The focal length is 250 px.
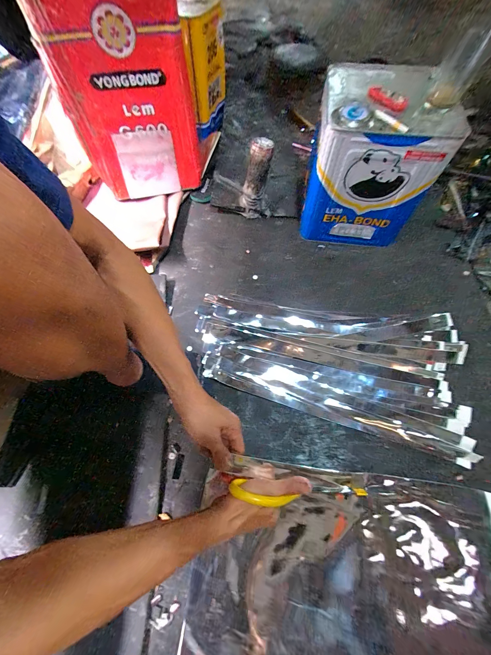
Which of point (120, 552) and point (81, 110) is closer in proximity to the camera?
point (120, 552)

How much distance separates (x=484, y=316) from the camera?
54.5 centimetres

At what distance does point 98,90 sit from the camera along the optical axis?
49.8 centimetres

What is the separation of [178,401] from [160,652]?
1.235ft

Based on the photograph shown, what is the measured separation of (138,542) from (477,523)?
1.696 feet

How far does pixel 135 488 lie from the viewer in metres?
0.454

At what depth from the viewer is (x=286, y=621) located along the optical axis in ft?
1.214

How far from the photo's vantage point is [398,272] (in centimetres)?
59.8

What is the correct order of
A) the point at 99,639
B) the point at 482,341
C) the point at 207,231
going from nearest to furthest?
the point at 99,639 → the point at 482,341 → the point at 207,231

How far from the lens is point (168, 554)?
277 mm

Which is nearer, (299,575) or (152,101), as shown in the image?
(299,575)

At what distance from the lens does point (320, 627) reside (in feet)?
1.203

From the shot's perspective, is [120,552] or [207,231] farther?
[207,231]

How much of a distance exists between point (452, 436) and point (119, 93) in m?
0.930

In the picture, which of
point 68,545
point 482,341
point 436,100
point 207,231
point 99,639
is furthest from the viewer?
point 207,231

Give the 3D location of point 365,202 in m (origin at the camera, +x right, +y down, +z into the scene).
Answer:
(0.257, -0.266, 0.531)

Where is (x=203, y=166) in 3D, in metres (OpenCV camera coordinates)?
(-0.112, -0.432, 0.668)

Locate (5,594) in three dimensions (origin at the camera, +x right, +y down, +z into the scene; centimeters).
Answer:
(-21.0, 23.3, 21.7)

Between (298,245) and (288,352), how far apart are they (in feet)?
0.982

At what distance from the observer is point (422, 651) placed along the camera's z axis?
350 mm

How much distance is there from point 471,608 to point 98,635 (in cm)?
54.7

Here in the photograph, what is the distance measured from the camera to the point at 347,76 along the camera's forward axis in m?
0.491
